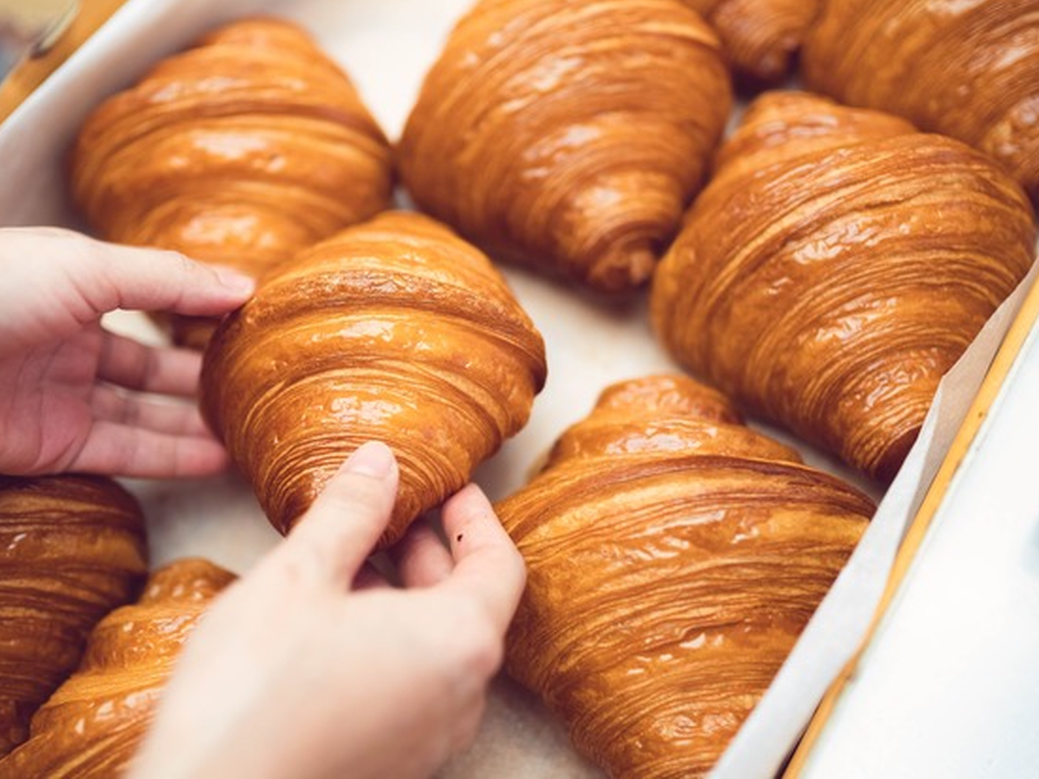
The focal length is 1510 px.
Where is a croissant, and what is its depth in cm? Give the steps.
Pixel: (841, 270)
Edges: (706, 376), (985, 157)
Size in pixels = √((985 - 706)² + (376 - 157)²) = 355 px
Real size ≈ 11.5 cm
Distance = focal length × real size / size in pixels = 1510 × 11.5 / 355 = 48.9 cm
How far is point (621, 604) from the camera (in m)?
0.455
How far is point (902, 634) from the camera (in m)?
0.463
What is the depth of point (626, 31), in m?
0.536
